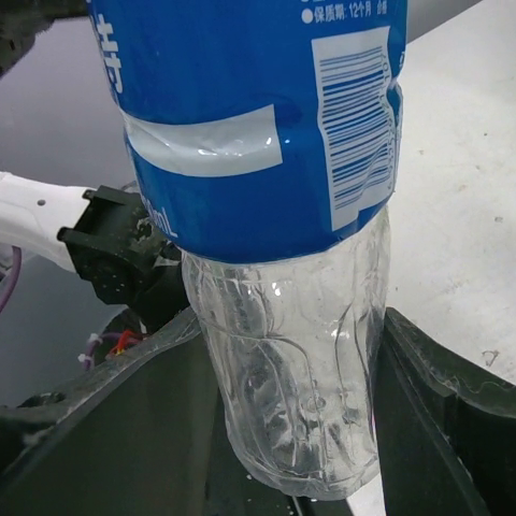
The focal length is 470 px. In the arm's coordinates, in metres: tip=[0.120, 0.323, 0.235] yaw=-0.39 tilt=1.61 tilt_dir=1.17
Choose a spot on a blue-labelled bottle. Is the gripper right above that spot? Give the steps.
Blue-labelled bottle: at (255, 88)
Going straight down, the gripper lands at: (421, 503)
Gap right in the picture ≈ 0.027 m, ignoring height (the point only appears left of the landing spot because of the viewpoint)
Gap up in the picture ≈ -0.017 m, ignoring height (the point only appears above the landing spot because of the viewpoint)
Picture right, in the arm's axes = (cos(yaw), sin(yaw)) = (cos(-0.39), sin(-0.39)) = (0.925, -0.380)
Picture up, in the arm's axes = (-sin(yaw), cos(yaw)) = (0.380, 0.925)
Move = gap right × picture right + gap up × picture up = 0.027 × (0.925, -0.380) + (-0.017) × (0.380, 0.925) = (0.019, -0.026) m
Goal = tip + move = (0.120, 0.323) + (0.019, -0.026) = (0.139, 0.297) m
Distance to move = √(0.019² + (-0.026)²) = 0.032 m
Lined up (within 0.02 m)? 0.032 ≥ 0.02, so no
